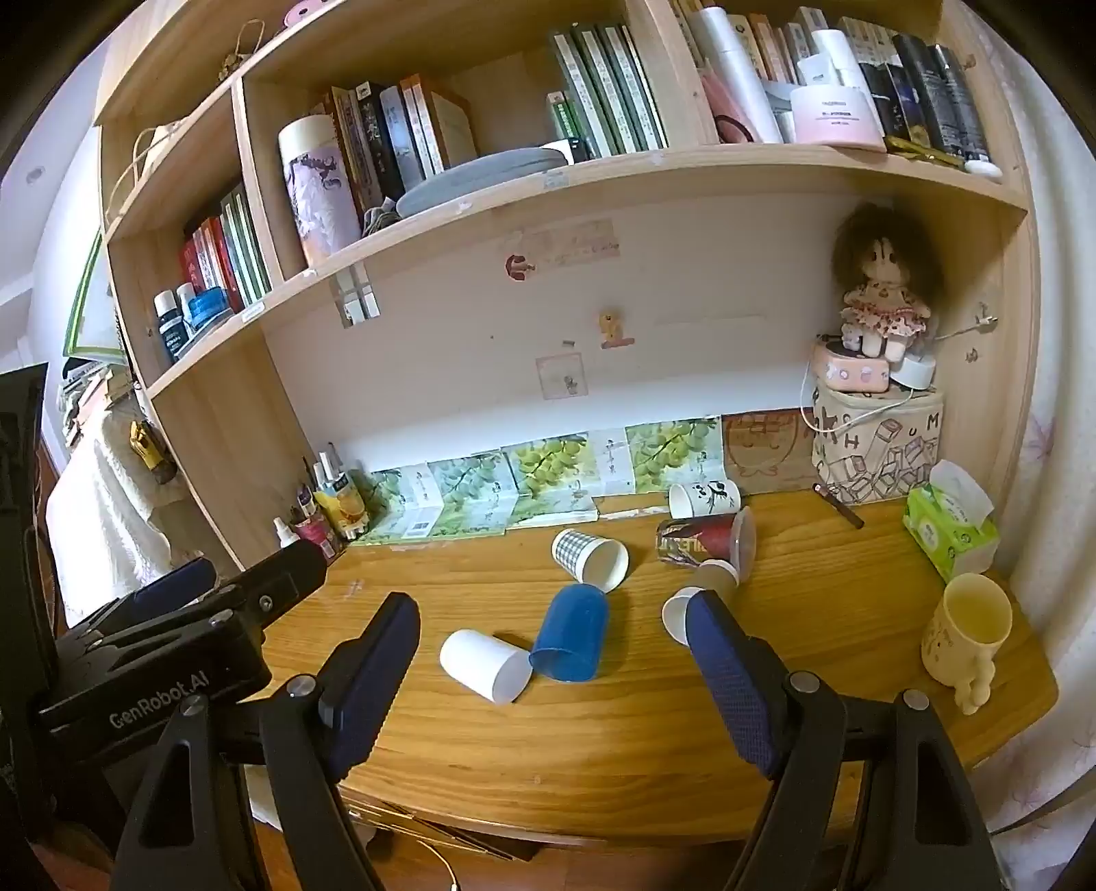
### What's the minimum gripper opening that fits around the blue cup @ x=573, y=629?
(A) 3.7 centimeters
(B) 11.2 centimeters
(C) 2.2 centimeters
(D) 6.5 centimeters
D

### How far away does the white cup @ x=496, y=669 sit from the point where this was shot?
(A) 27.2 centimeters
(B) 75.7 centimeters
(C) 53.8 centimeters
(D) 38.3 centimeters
D

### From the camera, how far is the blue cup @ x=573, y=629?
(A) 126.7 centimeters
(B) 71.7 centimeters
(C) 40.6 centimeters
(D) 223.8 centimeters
C

